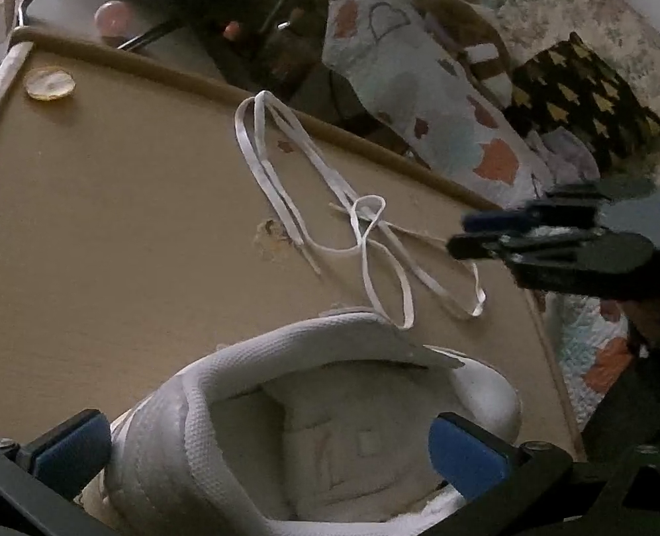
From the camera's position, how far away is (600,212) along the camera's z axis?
0.949 ft

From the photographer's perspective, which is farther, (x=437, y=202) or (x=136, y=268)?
(x=437, y=202)

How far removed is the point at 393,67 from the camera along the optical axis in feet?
3.526

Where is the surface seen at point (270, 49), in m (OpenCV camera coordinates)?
(-0.156, -0.623, 1.319)

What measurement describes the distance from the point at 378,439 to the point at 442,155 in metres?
0.887

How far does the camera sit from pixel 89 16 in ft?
3.614

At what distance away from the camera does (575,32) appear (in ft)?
4.026

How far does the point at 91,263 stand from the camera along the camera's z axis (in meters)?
0.227

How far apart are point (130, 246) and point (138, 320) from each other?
0.146 ft

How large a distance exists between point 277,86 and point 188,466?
1.373 meters

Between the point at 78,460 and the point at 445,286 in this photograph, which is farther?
the point at 445,286

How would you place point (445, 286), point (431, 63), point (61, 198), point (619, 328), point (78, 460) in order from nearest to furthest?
point (78, 460) → point (61, 198) → point (445, 286) → point (619, 328) → point (431, 63)

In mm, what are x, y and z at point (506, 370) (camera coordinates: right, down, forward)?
(144, 81, 380)

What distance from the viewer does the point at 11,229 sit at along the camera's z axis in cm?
20.9

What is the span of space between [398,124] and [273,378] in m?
0.999

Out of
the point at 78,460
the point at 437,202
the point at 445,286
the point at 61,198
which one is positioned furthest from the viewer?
the point at 437,202

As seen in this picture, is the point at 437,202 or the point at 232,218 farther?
the point at 437,202

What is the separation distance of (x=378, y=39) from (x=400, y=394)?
42.51 inches

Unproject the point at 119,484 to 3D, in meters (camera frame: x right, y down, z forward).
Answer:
(-0.060, 0.063, 0.125)

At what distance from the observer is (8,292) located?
7.52 inches

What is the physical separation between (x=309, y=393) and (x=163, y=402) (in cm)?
7.4

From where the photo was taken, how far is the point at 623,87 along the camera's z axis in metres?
1.119

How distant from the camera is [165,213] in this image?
27.2 centimetres
